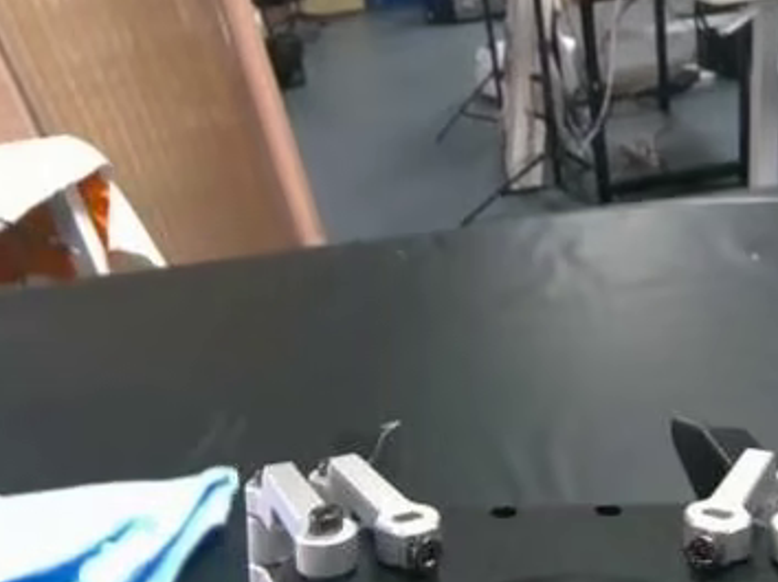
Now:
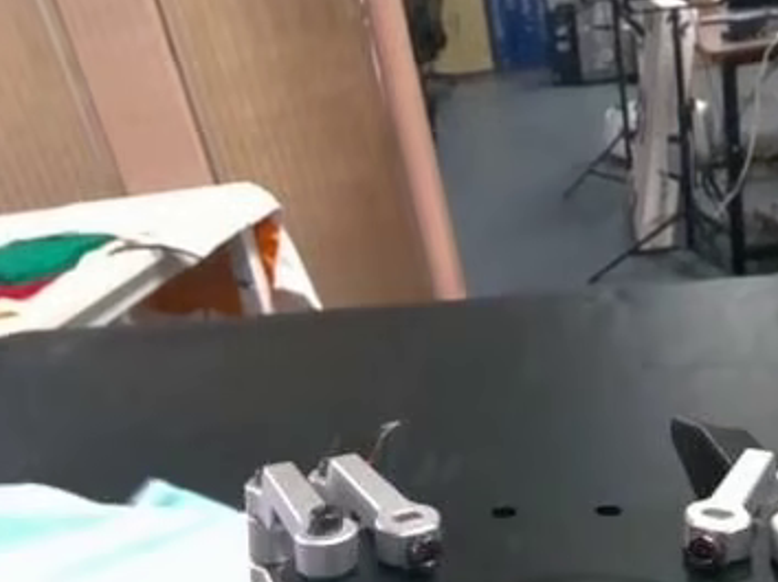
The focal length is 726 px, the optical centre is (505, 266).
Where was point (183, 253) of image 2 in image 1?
out of view
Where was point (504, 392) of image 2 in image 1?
[304, 345]
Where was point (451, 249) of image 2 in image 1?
[307, 198]
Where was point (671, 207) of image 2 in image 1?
[538, 146]
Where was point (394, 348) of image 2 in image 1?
[198, 307]
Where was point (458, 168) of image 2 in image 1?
[327, 113]
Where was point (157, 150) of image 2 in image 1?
out of view
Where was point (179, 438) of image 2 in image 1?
out of view
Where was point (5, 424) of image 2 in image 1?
out of view
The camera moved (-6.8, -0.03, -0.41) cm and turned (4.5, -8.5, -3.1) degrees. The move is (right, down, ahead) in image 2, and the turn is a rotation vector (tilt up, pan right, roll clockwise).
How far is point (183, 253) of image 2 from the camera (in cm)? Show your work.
In image 1: out of view, so can't triangulate
Estimated depth: about 106.2 cm
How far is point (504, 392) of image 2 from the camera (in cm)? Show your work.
In image 1: (304, 345)
Lens distortion: small
Without the rotation = (304, 345) rotated by (-4.5, 8.5, 3.1) degrees = (409, 392)
Parallax in x = 409 - 504 = -95 px
Pixels from centre = 409 - 505 = -96 px
Depth = (focal length * move right - pixels from centre * move ahead) / parallax = (726 * (-6.8) - (-96) * (-0.41)) / (-95) = (-4936.8 - 39.36) / (-95) = -4976.16 / (-95) = 52.4 cm
